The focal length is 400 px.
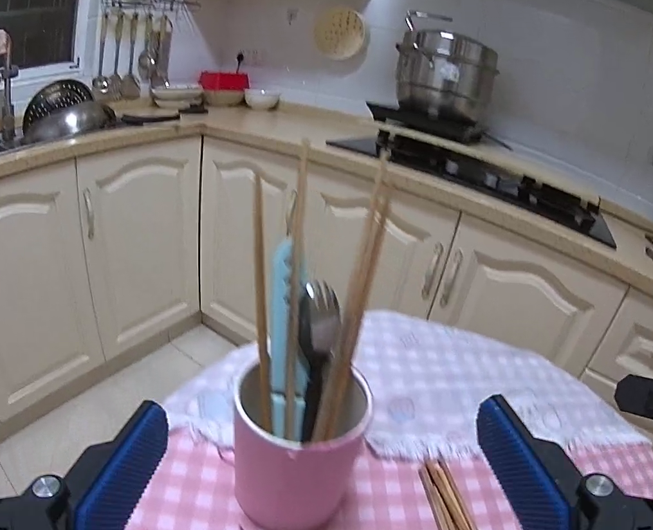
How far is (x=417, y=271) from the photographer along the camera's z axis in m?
0.91

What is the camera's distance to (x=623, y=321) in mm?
662

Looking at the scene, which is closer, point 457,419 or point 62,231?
point 457,419

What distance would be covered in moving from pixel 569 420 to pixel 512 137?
3.582 ft

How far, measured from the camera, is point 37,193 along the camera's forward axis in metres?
0.76

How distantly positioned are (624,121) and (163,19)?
1777 millimetres

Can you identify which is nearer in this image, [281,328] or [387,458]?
[281,328]

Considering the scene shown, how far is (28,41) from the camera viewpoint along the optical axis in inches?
38.59

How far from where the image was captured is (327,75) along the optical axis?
58.18 inches

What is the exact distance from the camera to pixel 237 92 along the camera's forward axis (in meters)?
1.56

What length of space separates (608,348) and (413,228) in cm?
53.1

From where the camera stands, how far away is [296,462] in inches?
7.25

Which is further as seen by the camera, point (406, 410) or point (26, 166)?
point (26, 166)

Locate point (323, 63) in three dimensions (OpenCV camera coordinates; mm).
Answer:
(-11, -821, 1465)

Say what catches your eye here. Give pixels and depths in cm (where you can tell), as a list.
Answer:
- colander [59, 94]: 95.4 cm
- black hob [471, 170]: 88.0 cm
- steel stockpot [448, 67]: 90.5 cm
- cup [298, 441]

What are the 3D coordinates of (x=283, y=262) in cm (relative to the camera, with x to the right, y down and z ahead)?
(-2.6, -0.1, 24.0)

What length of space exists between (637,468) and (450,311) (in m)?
0.62

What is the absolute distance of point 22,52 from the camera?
982 mm
